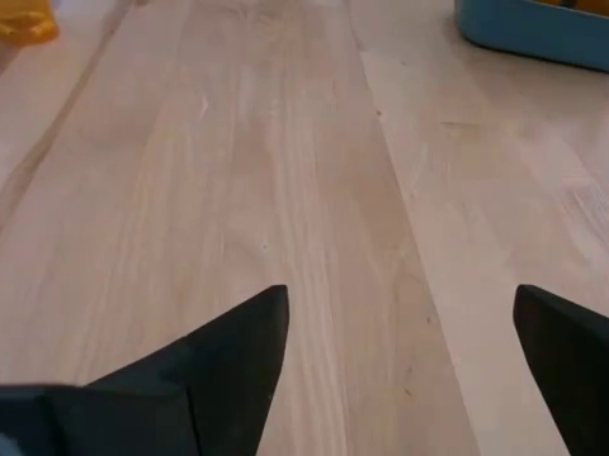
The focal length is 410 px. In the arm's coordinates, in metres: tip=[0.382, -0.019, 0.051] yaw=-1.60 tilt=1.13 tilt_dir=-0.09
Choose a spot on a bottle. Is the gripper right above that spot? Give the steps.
Bottle: at (31, 20)
Spot straight below the gripper: (365, 393)
Error right in the image ≈ -0.228 m
Error up in the image ≈ 0.221 m
Image right, in the arm's axes = (cos(yaw), sin(yaw)) = (cos(-1.60), sin(-1.60)) = (-0.029, -1.000)
Image up, in the arm's axes = (-sin(yaw), cos(yaw)) = (1.000, -0.029)
Move = error right × image right + error up × image up = -0.228 × (-0.029, -1.000) + 0.221 × (1.000, -0.029) = (0.228, 0.222) m
New position = tip + move = (0.382, -0.019) + (0.228, 0.222) = (0.610, 0.203) m
Distance to move = √(0.228² + 0.222²) = 0.318 m
Lined up (within 0.02 m)? 0.318 ≥ 0.02, so no
